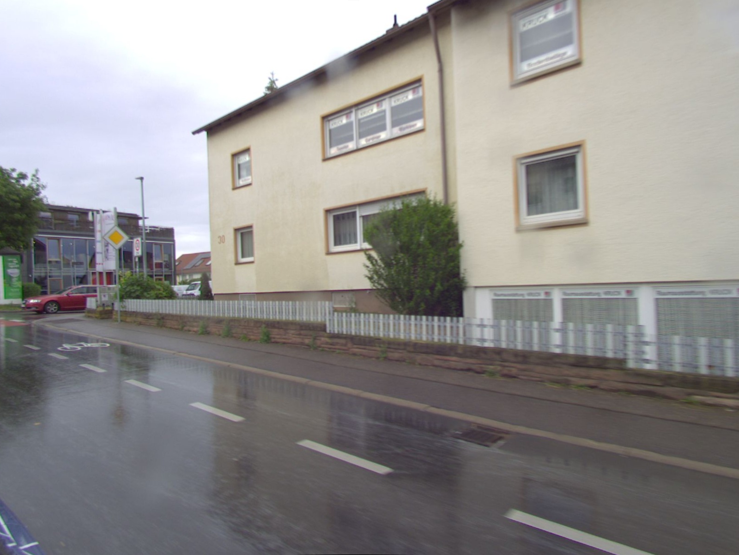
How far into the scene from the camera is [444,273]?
988 cm

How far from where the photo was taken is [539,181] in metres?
9.42

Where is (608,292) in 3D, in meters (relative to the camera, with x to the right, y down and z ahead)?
(4.19, 0.25, 8.21)

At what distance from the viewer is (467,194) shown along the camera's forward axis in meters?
9.85

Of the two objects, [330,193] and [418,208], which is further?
[330,193]

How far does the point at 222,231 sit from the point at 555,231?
13096 mm

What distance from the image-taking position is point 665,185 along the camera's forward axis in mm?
7507

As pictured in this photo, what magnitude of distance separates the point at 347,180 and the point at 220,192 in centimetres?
695

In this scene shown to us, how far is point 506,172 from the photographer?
30.4 feet

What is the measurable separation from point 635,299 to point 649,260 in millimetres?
703

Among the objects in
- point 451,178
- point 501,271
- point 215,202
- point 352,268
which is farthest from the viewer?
point 215,202

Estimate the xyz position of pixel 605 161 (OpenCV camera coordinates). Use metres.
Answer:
(4.08, -1.95, 8.07)

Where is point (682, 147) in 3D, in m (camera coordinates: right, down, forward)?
(4.91, -1.98, 7.37)

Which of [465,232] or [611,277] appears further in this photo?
[465,232]

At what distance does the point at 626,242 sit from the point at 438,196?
4.51 metres

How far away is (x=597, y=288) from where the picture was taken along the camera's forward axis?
8.30 m

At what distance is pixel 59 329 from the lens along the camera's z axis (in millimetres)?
13481

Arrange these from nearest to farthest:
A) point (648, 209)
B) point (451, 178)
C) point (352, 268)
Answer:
point (648, 209), point (451, 178), point (352, 268)

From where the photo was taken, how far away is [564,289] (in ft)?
28.5

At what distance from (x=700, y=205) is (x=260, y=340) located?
8.23 metres

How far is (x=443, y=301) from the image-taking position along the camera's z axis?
10.5 meters

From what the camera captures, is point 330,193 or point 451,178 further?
point 330,193

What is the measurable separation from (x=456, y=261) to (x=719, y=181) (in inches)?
178
